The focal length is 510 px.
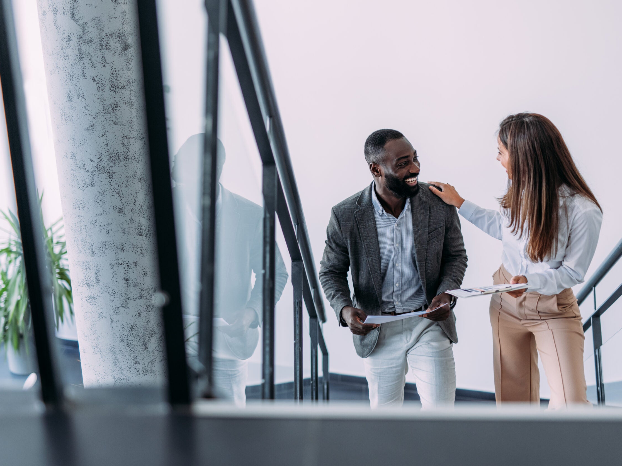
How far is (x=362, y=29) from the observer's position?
396 centimetres

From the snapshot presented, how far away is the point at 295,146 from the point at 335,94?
525mm

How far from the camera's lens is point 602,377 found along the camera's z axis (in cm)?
278

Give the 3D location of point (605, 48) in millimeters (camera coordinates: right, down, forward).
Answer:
(2089, -1307, 3549)

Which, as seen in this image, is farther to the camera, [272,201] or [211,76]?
[272,201]

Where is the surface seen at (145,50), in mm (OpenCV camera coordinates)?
(-257, -285, 792)

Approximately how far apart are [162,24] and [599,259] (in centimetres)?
389

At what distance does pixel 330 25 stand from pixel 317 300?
8.25ft

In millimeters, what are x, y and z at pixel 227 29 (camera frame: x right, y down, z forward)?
(-177, -432, 1076)

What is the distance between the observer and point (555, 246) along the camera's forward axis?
1.92 meters

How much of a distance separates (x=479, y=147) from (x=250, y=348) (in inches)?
120

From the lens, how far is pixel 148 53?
2.59ft

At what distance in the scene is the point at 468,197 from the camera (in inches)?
155

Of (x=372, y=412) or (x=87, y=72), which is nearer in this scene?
(x=372, y=412)

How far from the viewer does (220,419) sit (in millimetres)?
808

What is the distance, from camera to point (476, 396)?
4.03 m

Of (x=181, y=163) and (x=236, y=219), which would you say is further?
(x=236, y=219)

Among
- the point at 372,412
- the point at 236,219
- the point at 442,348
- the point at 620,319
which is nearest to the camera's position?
the point at 372,412

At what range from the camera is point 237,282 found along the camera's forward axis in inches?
49.7

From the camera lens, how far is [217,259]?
0.96 meters

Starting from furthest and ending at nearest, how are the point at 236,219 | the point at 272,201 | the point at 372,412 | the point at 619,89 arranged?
the point at 619,89
the point at 272,201
the point at 236,219
the point at 372,412

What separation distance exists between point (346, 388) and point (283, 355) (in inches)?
105

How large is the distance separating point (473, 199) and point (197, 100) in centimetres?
337
